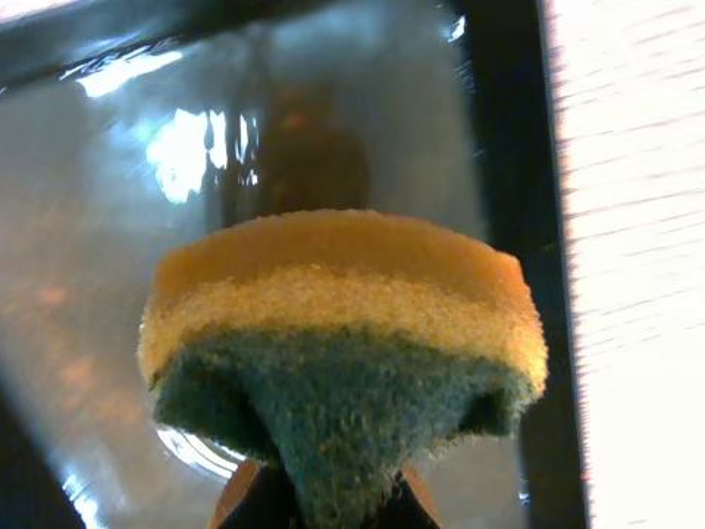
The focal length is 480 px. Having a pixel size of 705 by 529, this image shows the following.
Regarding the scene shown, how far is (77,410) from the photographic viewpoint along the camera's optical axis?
0.163 metres

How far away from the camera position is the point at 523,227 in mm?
138

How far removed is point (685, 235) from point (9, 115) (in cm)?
22.5

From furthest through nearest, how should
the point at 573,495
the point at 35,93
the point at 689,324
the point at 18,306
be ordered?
the point at 689,324, the point at 573,495, the point at 18,306, the point at 35,93

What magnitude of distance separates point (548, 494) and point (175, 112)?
19.4cm

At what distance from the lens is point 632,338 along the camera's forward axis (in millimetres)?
193

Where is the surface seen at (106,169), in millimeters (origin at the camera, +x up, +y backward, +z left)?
(28, -136, 72)

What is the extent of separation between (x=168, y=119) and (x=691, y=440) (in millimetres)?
252

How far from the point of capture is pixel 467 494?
208mm

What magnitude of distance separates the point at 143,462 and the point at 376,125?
14.9 cm

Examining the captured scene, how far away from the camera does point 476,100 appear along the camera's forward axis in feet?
0.459

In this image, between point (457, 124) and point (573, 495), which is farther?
point (573, 495)

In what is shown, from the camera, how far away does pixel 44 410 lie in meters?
0.161

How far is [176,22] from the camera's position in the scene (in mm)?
124

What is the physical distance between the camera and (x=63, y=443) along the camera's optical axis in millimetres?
167

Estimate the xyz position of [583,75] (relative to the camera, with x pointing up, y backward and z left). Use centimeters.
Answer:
(5.9, -15.2, -7.2)

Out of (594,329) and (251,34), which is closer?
(251,34)

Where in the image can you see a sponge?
[347,353]
